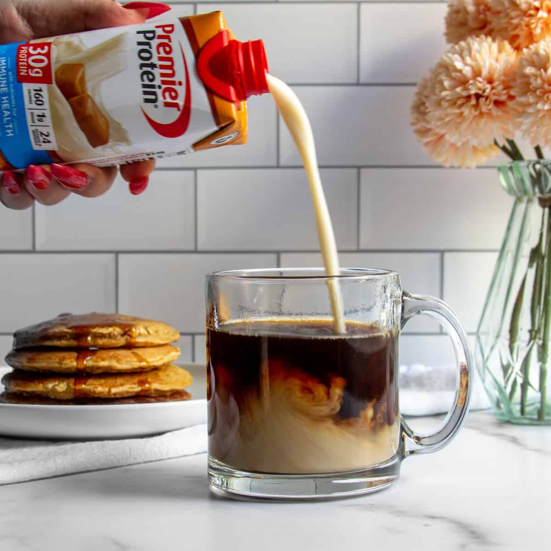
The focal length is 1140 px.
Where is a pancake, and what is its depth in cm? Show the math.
Position in the image: (93, 359)
Endpoints: (5, 361), (177, 357)
Span in the image = sqrt((177 - 5)**2 + (361 - 357)**2) = 172 px
Physical span ~ 9.2 cm
Depth = focal length * physical span / span in the image = 1140 * 9.2 / 172 = 61.0 cm
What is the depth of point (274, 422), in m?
0.498
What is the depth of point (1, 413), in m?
0.587
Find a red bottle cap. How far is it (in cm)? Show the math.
Position in the image: (233, 67)
Endpoints: (200, 51), (267, 84)
Span in the image = sqrt((267 - 200)**2 + (84 - 51)**2) = 75 px
Physical span ~ 3.5 cm
Depth = focal length * physical span / span in the image = 1140 * 3.5 / 75 = 53.2 cm
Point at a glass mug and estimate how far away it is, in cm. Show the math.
Position in the image: (314, 383)
Endpoints: (208, 429), (457, 319)
Span in the image = sqrt((457 - 208)**2 + (429 - 319)**2) = 272 px
Physical span ~ 12.0 cm
Depth = focal length * physical span / span in the image = 1140 * 12.0 / 272 = 50.3 cm
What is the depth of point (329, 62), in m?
0.780
